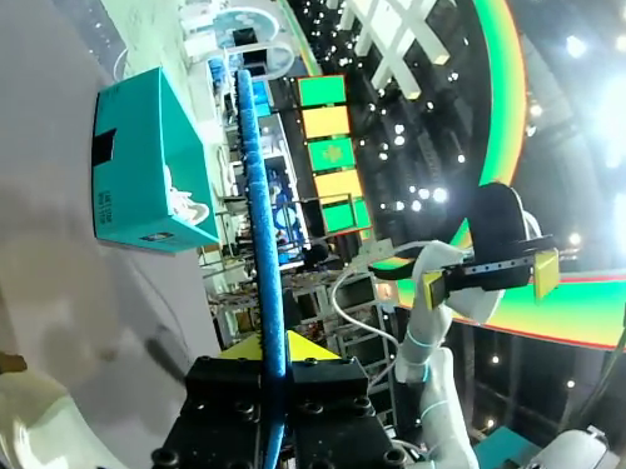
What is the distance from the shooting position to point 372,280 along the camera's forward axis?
246.4 cm

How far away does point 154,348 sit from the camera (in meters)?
0.41

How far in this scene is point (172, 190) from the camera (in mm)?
465

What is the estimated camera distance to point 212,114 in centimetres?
478.6

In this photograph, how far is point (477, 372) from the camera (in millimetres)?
4514

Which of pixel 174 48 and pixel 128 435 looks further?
pixel 174 48

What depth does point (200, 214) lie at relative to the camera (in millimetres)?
593

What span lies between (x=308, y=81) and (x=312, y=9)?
337.3 cm

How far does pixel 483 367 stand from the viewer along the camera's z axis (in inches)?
170.46

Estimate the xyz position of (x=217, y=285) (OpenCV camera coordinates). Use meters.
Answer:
(-1.530, 0.828, 4.014)

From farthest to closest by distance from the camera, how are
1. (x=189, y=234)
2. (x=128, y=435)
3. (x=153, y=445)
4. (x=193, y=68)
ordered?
(x=193, y=68), (x=189, y=234), (x=153, y=445), (x=128, y=435)

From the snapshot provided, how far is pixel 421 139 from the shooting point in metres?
5.35

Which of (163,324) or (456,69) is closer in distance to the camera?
(163,324)

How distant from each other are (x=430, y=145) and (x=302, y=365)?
602.2 cm

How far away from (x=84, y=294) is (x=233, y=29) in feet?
20.90

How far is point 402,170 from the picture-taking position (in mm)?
6218

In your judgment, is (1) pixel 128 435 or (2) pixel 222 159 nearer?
(1) pixel 128 435

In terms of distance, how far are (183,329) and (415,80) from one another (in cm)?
627.7

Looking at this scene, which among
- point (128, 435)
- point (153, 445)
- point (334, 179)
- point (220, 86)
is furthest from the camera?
point (334, 179)

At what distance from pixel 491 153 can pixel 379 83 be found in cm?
367.9

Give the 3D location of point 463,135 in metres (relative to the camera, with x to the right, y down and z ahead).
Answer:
(2.896, -1.856, 4.195)

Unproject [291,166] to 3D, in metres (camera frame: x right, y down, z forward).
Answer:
(-0.564, -1.790, 6.850)

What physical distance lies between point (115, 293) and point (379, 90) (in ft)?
23.74
